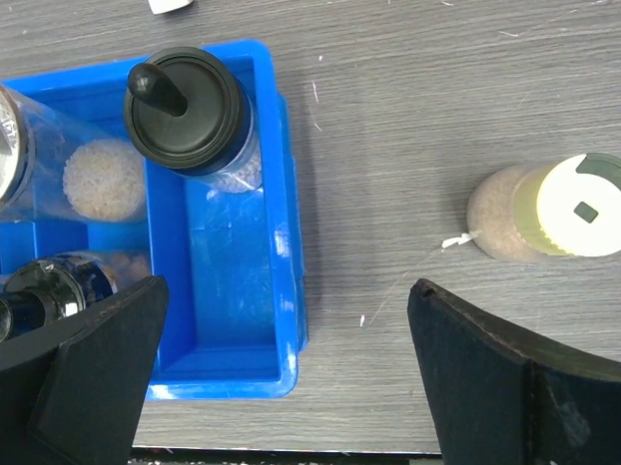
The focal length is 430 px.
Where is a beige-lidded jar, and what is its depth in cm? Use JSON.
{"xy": [566, 208], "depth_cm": 19.2}
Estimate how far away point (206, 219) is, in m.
0.326
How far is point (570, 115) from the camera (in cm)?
29.0
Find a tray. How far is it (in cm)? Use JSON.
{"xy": [222, 237], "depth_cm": 32.4}
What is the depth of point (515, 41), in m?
0.296
